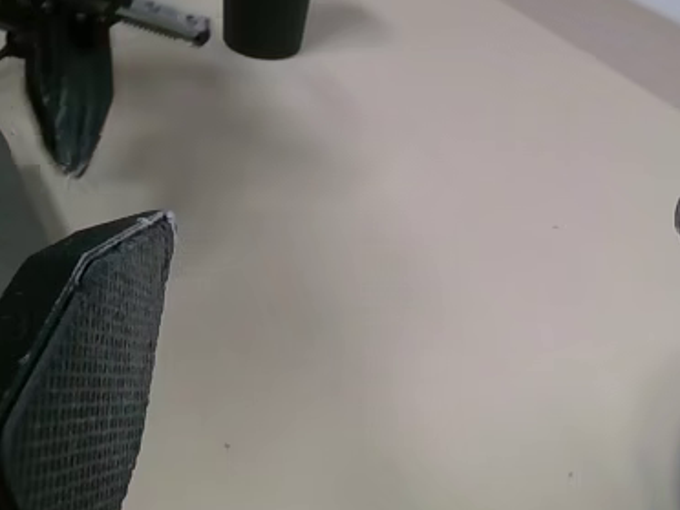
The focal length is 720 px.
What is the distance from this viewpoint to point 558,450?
0.295 meters

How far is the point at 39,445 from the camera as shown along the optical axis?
6.4 cm

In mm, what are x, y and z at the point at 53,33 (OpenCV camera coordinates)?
(-121, -94, 297)

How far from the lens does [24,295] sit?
2.83 inches

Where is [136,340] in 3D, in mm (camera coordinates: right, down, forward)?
(-24, 10, 87)

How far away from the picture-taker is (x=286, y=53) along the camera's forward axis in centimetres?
54.9

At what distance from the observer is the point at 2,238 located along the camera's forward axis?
1.013ft

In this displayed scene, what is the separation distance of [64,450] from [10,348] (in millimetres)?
11

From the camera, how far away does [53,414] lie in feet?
0.216

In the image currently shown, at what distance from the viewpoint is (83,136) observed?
0.307 metres

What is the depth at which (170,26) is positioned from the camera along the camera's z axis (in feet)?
1.137

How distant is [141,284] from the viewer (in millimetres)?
91

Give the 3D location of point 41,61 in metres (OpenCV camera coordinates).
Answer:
(-0.127, -0.082, 0.297)
